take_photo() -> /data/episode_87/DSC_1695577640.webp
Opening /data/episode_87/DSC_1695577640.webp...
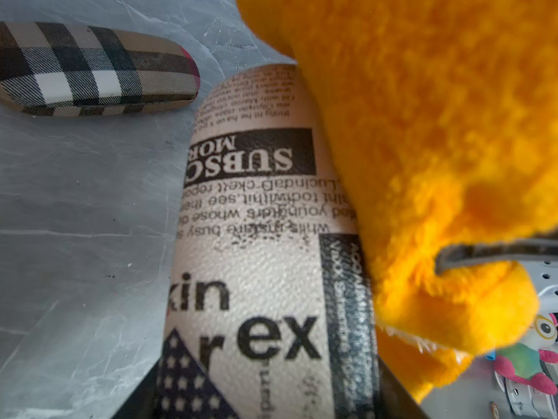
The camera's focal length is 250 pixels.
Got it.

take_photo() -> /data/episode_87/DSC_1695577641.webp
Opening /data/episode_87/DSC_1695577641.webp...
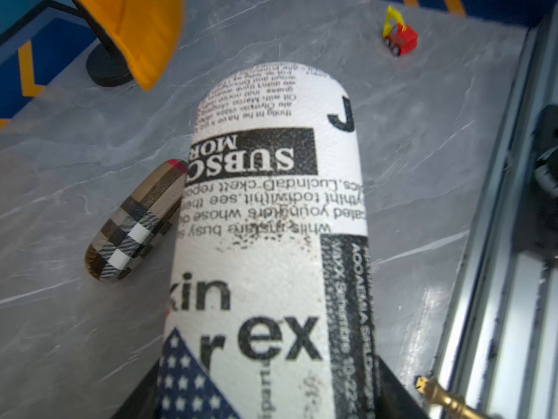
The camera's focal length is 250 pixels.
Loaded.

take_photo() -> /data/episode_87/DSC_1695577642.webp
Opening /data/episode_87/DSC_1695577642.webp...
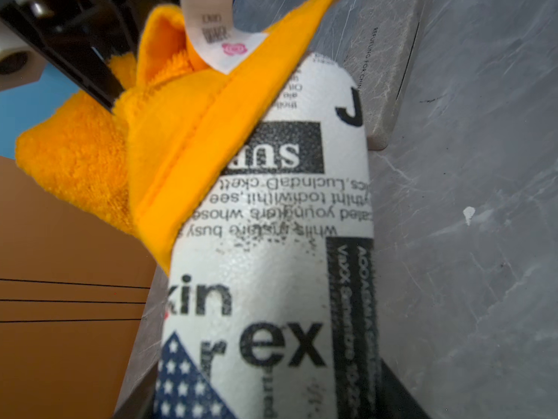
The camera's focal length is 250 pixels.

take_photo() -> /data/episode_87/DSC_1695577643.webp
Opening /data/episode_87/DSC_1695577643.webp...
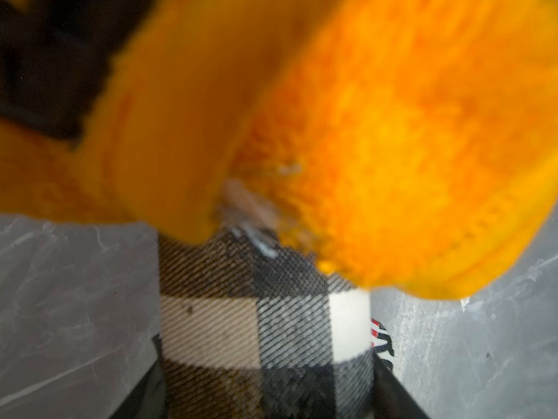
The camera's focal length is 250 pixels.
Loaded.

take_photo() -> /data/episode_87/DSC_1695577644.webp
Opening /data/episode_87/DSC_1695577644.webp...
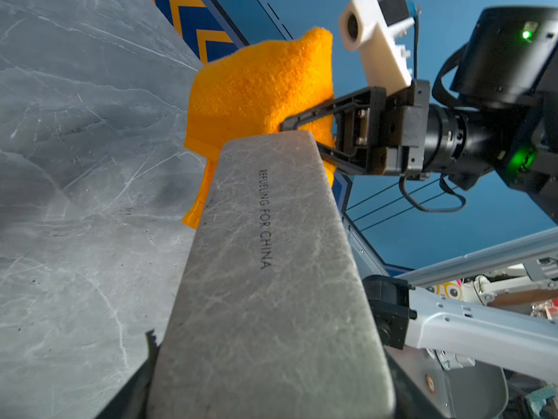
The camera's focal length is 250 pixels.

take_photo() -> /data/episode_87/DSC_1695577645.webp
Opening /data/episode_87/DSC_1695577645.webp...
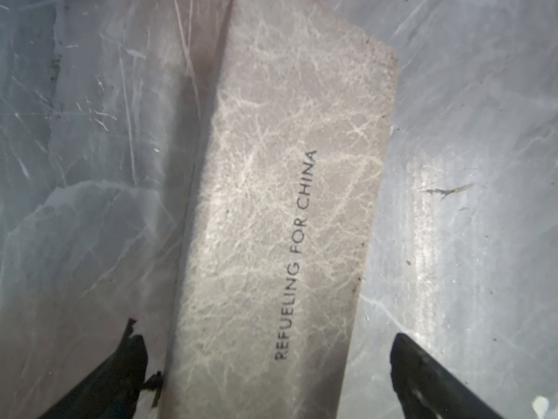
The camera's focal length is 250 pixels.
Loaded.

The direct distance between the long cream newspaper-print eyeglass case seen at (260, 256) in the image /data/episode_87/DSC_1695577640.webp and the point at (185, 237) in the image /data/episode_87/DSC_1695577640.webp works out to 23 millimeters.
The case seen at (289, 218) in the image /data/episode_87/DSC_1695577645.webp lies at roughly 85 millimeters from the camera.
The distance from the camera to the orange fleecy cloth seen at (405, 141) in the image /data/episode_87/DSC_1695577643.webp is 51 millimeters.
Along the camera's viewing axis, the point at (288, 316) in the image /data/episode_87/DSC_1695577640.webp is 61 millimeters out.
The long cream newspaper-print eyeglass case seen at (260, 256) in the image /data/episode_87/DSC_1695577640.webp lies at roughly 65 millimeters from the camera.
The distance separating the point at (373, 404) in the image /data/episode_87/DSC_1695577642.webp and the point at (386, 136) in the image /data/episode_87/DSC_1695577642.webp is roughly 239 millimeters.
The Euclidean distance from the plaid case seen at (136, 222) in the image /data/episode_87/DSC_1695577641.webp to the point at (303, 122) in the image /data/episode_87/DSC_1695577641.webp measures 264 millimeters.
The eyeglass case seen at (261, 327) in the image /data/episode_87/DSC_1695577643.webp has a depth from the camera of 64 millimeters.
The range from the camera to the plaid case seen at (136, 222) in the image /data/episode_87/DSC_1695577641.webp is 284 millimeters.
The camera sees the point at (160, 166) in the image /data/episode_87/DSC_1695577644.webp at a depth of 339 millimeters.
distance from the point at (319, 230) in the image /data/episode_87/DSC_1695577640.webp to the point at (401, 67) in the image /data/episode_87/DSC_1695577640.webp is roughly 40 millimeters
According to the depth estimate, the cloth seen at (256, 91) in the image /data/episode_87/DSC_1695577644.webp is 194 millimeters from the camera.
